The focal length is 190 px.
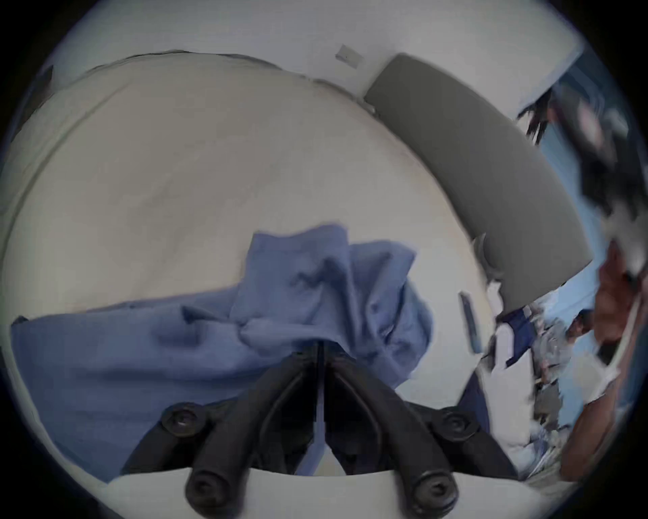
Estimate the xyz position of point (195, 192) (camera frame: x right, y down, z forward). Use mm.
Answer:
(-132, -70, 161)

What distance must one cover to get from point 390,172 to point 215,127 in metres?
0.429

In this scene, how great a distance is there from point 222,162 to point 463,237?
0.707 metres

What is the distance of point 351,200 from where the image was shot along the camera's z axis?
0.953 feet

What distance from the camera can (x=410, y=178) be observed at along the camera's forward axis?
1.788 ft

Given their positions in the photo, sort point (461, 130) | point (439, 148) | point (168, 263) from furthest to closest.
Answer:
1. point (439, 148)
2. point (461, 130)
3. point (168, 263)

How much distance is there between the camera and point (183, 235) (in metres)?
0.140

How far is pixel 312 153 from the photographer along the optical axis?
0.304 metres

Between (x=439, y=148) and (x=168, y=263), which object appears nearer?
(x=168, y=263)

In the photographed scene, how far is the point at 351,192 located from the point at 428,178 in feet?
1.970

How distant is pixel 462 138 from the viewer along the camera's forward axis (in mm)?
578

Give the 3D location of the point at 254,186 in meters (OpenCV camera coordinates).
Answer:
(-0.081, -0.086, 0.204)

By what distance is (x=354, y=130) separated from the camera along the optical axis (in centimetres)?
51.1

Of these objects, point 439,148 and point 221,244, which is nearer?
point 221,244

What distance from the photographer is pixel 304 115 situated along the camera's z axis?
389mm

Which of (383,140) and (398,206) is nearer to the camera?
(398,206)

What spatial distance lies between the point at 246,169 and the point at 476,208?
808 millimetres

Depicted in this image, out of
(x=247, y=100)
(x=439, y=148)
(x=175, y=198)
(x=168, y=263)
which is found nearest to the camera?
(x=168, y=263)

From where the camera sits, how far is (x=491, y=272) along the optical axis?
530 millimetres

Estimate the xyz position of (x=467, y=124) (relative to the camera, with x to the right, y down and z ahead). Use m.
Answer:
(0.624, -0.591, 0.535)

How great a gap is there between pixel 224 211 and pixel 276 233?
5.9cm

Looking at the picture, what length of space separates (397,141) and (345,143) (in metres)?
0.573

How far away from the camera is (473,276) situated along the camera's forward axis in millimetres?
450
